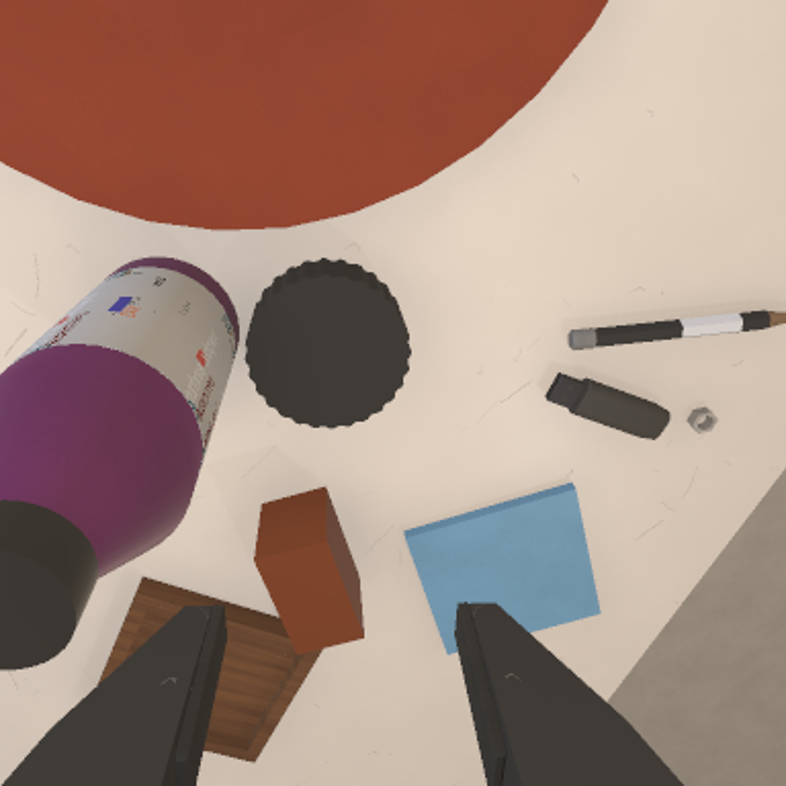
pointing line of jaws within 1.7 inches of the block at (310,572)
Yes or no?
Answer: No.
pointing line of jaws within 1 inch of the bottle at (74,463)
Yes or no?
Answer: No.
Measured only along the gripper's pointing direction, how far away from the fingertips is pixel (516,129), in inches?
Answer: 6.3 inches.
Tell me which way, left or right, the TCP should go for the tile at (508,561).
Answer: Right.
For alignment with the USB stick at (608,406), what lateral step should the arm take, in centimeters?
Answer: Right 11.0 centimeters.
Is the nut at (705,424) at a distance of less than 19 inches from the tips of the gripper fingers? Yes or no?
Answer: Yes.
